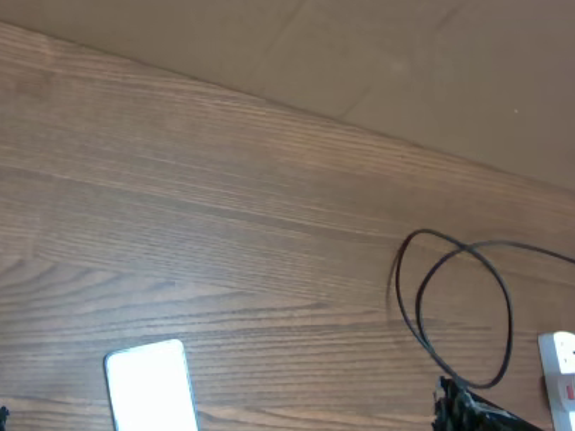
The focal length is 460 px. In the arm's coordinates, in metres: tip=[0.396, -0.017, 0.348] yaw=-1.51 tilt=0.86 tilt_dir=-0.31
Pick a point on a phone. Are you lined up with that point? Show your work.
Phone: at (150, 386)
Spot straight below the gripper: (64, 401)
Offset right in the image ~ 0.074 m
Offset up in the image ~ 0.015 m
Image right, in the arm's axes = (cos(yaw), sin(yaw)) = (cos(-1.51), sin(-1.51)) = (0.061, -0.998)
Image up, in the arm's axes = (-sin(yaw), cos(yaw)) = (0.998, 0.061)
Move = offset right * image right + offset up * image up = 0.074 * (0.061, -0.998) + 0.015 * (0.998, 0.061) = (0.019, -0.073) m
Goal = tip + move = (0.396, -0.017) + (0.019, -0.073) = (0.415, -0.090) m
Distance to move = sqrt(0.019**2 + (-0.073)**2) = 0.075 m
Lined up (within 0.02 m)? 0.075 >= 0.02, so no
